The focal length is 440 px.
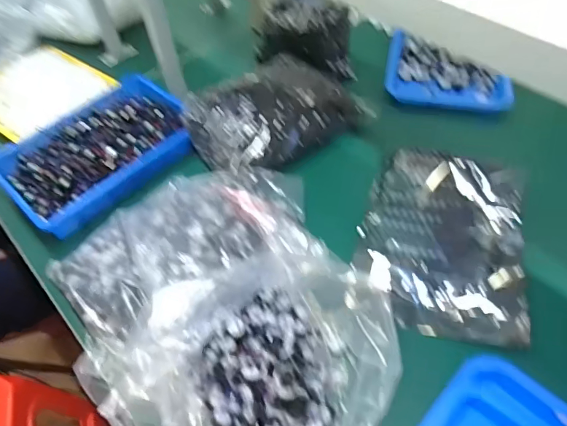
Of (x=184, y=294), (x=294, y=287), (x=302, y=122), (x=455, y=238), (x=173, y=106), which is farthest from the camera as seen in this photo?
(x=173, y=106)

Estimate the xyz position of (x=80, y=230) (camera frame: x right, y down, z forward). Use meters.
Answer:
(-0.369, 0.031, 0.806)

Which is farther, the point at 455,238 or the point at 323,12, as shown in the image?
the point at 323,12

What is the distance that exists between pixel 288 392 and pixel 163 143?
1.779 feet

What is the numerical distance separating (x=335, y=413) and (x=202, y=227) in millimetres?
333

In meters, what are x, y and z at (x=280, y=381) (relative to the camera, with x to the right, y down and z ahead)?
(-0.003, 0.209, 0.549)

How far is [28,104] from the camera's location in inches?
43.42

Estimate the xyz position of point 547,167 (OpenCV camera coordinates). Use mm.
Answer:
(515, -89, 863)

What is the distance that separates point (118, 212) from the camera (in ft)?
2.341

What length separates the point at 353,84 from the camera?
1009 millimetres

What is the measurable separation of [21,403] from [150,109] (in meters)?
0.679

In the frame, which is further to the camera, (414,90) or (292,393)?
(414,90)

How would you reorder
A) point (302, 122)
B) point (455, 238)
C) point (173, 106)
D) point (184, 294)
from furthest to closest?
point (173, 106)
point (302, 122)
point (455, 238)
point (184, 294)

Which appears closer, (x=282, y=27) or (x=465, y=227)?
(x=465, y=227)

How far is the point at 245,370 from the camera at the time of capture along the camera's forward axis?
559mm

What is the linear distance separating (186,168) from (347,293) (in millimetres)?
424

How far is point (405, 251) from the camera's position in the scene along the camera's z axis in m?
0.731

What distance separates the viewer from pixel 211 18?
132.2 cm

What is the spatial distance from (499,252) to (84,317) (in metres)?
0.654

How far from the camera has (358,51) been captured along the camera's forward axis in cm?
104.3

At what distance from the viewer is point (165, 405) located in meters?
0.517

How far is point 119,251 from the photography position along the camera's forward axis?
2.327 feet

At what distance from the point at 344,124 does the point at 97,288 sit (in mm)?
551
